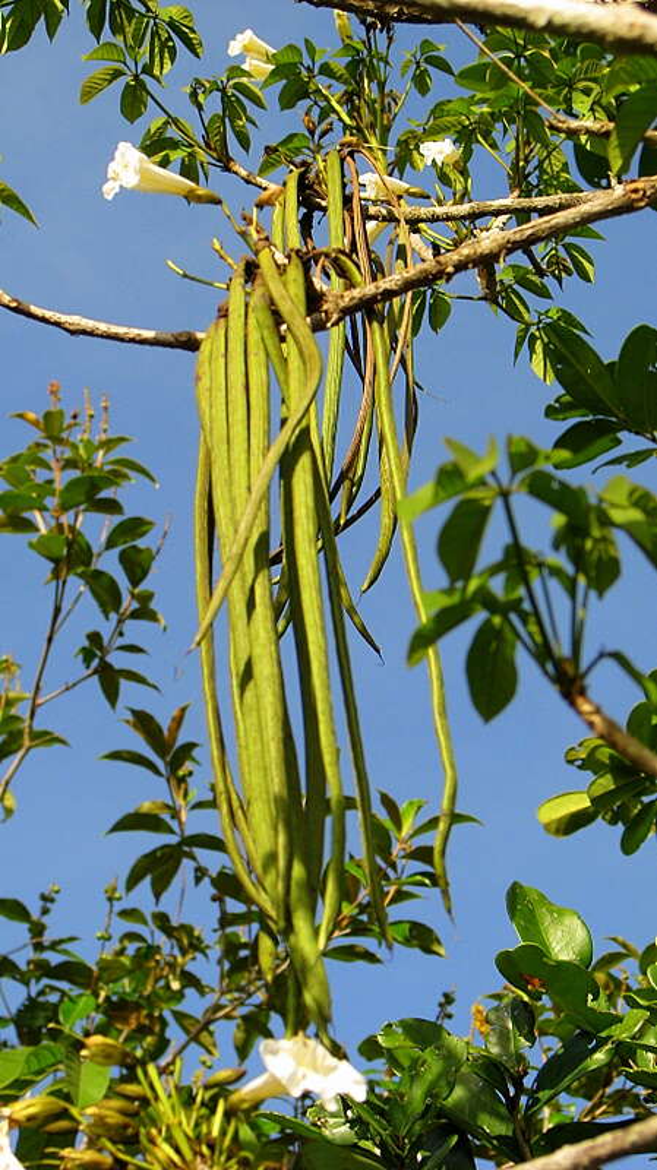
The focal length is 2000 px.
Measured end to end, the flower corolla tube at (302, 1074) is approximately 6.9 cm.
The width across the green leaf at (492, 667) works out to 2.5 cm.
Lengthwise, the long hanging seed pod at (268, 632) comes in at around 34.8 cm.
